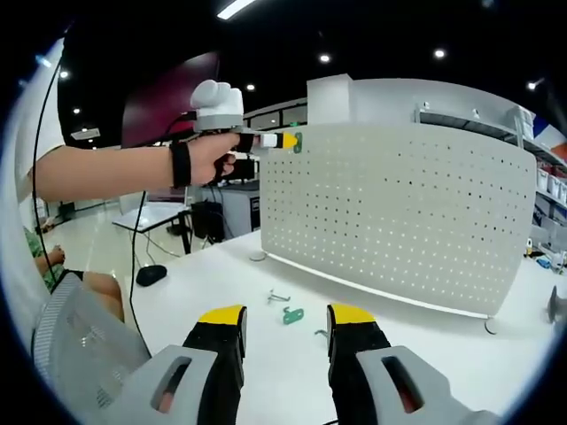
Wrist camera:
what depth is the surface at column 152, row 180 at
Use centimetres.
18.6 centimetres, roughly.

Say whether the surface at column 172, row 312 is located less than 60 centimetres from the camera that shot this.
yes

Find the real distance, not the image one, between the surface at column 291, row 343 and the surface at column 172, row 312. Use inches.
Close to 9.7 inches.

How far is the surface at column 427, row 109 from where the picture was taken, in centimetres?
The depth is 135.3 centimetres.

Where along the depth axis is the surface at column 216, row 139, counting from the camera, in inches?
Estimated at 8.7 inches.

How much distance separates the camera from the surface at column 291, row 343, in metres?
That's 0.259 metres.

